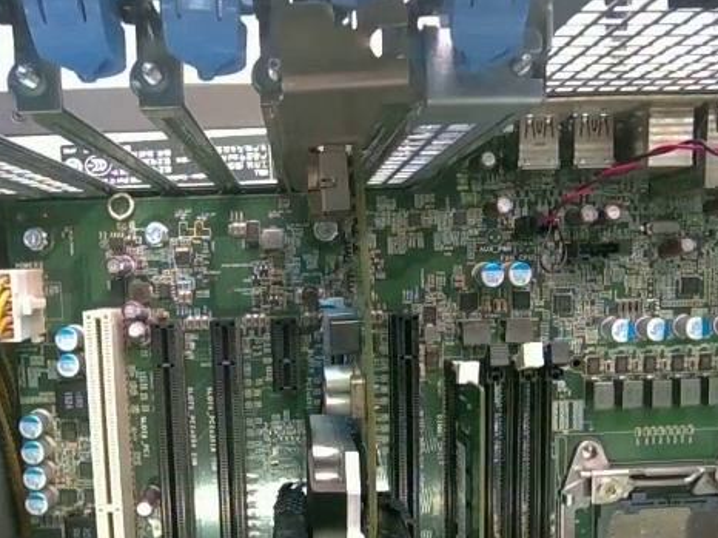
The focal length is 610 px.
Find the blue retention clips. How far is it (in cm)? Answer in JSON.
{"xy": [68, 17], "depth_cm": 8.5}
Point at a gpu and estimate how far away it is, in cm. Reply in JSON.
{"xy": [336, 534], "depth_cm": 12.9}
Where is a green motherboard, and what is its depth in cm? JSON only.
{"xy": [618, 256], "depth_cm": 21.2}
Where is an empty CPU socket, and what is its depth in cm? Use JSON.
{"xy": [654, 527], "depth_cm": 22.0}
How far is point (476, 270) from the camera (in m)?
0.209
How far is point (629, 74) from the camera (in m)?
0.156
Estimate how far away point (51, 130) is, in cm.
11.4
